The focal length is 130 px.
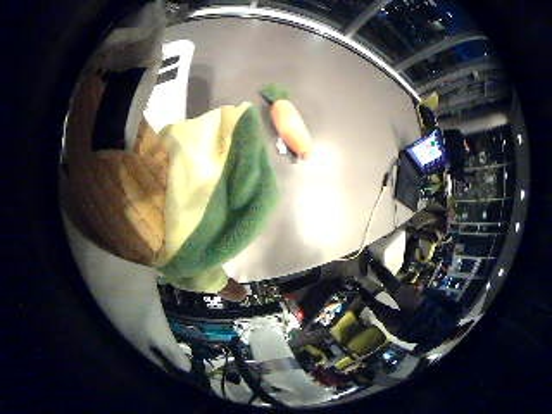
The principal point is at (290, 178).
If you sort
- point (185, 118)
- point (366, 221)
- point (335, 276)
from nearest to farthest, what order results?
point (185, 118)
point (366, 221)
point (335, 276)

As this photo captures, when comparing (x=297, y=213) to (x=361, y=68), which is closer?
(x=297, y=213)

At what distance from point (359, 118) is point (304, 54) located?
326 millimetres

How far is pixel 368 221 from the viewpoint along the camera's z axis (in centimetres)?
42.5

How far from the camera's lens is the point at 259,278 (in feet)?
0.90

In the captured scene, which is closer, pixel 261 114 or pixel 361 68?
pixel 261 114

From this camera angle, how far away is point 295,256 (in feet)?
1.04

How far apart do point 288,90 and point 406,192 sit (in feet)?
2.34

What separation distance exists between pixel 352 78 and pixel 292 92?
34.4 cm

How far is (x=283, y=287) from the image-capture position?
87.4 centimetres

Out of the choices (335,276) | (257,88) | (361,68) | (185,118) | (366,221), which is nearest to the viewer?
(185,118)

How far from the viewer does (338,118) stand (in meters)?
0.41

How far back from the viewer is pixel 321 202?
356 millimetres

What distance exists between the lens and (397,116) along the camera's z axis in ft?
1.92

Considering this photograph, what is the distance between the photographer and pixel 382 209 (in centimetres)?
46.1

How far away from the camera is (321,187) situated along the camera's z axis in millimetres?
360

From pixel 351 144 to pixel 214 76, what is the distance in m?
0.47

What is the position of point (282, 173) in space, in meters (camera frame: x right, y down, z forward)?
(-0.027, 0.001, 0.322)

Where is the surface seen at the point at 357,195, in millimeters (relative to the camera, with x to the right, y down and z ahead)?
(221, 78, 411)

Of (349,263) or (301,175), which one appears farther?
(349,263)

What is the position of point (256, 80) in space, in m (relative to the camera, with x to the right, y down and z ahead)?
(-0.104, -0.261, 0.311)

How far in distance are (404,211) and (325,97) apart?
2.275ft

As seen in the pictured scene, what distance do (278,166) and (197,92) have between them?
29.4 cm
